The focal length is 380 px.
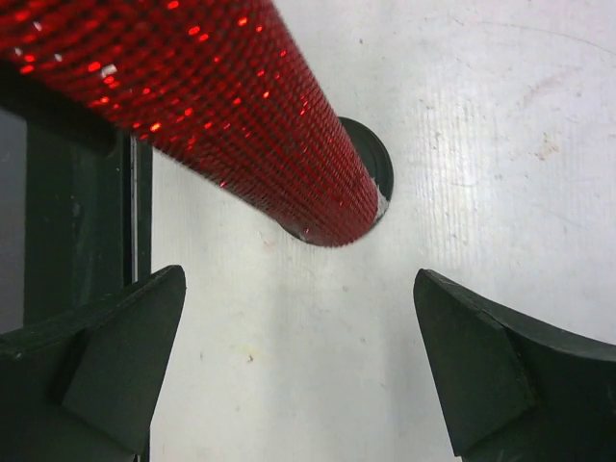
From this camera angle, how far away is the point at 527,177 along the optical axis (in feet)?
0.928

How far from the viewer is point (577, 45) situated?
11.00 inches

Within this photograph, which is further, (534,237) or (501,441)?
(534,237)

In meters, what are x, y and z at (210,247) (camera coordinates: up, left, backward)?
(-0.017, 0.090, -0.356)

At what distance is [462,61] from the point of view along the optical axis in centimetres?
30.2

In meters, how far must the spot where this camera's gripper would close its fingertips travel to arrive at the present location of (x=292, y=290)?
0.184

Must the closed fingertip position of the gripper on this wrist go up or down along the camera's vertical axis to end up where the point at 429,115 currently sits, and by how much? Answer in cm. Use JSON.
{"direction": "up", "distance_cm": 11.1}

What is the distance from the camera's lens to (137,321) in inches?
4.22

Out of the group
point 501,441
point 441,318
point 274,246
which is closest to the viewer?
point 501,441

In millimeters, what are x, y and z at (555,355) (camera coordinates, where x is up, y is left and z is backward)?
(-22, -44, -66)

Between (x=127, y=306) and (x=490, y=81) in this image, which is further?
(x=490, y=81)

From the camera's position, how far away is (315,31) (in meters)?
0.340

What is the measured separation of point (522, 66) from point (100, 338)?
331 mm

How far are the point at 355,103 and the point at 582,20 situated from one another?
0.578ft

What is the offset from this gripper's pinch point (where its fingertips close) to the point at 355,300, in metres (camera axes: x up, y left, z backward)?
(-0.040, -0.044, -0.164)

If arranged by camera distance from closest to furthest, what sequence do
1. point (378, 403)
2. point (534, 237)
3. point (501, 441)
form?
point (501, 441) → point (534, 237) → point (378, 403)

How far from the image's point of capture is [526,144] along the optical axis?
28.4 centimetres

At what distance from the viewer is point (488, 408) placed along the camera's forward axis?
3.53 inches

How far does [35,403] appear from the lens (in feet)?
0.220

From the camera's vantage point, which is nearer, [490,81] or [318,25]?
[490,81]

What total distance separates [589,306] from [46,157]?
0.532m

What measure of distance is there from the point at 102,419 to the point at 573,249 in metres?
0.304

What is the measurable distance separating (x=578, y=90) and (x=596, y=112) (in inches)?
0.78

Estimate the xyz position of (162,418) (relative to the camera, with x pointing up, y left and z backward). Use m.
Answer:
(-0.180, 0.137, -0.358)

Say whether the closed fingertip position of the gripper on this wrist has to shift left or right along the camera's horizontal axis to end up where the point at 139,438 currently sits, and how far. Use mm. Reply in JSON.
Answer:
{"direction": "left", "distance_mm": 46}

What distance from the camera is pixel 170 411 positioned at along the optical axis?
0.356 meters

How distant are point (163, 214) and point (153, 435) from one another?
8.40 inches
